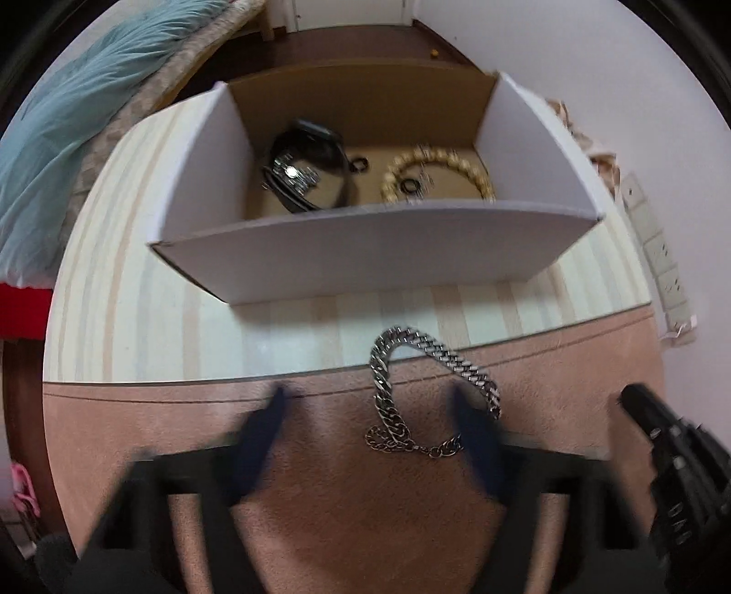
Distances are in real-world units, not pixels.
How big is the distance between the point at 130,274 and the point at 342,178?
16.2cm

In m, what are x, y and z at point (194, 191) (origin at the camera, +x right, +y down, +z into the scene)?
(-0.078, -0.054, 0.101)

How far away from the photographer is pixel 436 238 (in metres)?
0.094

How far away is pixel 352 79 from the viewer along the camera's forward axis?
0.118 m

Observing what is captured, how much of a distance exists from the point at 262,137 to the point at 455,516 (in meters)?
0.246

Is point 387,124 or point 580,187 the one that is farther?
point 387,124

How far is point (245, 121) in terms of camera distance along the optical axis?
0.435 ft

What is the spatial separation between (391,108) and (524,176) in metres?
0.090

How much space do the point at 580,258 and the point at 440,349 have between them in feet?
0.419

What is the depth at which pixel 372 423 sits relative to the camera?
0.403 feet

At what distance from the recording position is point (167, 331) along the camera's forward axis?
0.134m

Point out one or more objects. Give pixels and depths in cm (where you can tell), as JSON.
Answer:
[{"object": "white cardboard box", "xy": [365, 255], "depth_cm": 10.2}, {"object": "heavy silver chain bracelet", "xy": [411, 389]}, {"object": "black watch", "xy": [306, 173], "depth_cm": 16.2}]

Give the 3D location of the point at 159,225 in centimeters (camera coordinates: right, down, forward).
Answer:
(-7.5, -3.1, 7.7)

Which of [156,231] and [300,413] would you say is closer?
[156,231]

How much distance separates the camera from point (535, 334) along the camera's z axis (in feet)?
0.448

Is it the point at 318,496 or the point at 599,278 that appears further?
the point at 599,278

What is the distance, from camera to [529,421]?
4.81 inches

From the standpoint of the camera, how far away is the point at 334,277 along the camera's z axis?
0.391 ft
